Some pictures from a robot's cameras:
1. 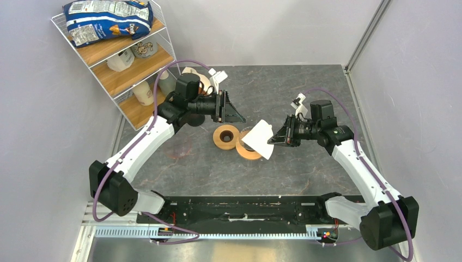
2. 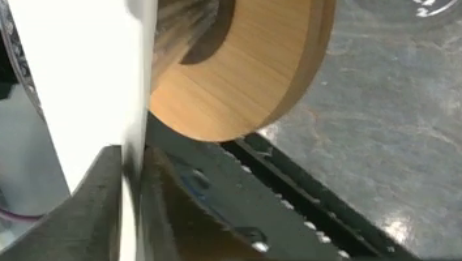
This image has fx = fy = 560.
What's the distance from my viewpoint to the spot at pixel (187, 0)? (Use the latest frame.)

roughly 17.6 centimetres

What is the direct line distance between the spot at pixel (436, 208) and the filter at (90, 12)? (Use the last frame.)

roughly 24.2 centimetres

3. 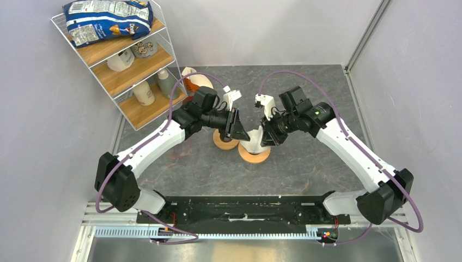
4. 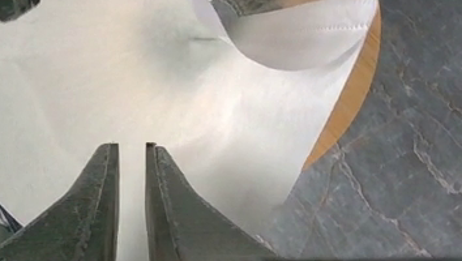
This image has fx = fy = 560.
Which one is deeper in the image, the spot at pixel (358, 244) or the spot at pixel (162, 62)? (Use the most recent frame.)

the spot at pixel (358, 244)

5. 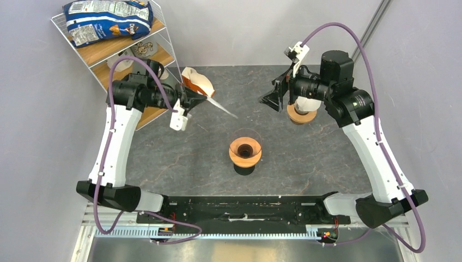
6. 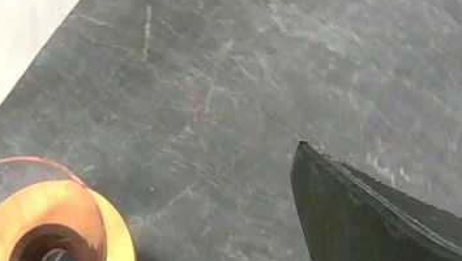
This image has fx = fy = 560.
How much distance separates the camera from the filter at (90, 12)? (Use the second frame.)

roughly 14.0 centimetres

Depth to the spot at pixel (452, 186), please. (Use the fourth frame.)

roughly 34.0 centimetres

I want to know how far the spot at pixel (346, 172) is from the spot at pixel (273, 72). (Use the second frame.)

roughly 19.6 centimetres

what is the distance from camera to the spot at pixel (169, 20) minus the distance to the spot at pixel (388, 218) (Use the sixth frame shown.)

roughly 50.6 centimetres

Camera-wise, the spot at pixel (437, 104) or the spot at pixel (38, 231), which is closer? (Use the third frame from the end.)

the spot at pixel (38, 231)

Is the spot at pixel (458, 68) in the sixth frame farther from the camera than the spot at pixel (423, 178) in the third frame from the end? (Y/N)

Y

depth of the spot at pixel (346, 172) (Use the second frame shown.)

roughly 36.0 centimetres

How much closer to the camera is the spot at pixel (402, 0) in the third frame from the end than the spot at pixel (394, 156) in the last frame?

23.4 centimetres

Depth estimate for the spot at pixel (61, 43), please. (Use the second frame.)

roughly 16.1 centimetres

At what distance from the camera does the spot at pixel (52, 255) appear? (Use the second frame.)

roughly 7.7 centimetres

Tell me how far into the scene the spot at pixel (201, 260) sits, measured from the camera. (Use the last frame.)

roughly 52.4 centimetres

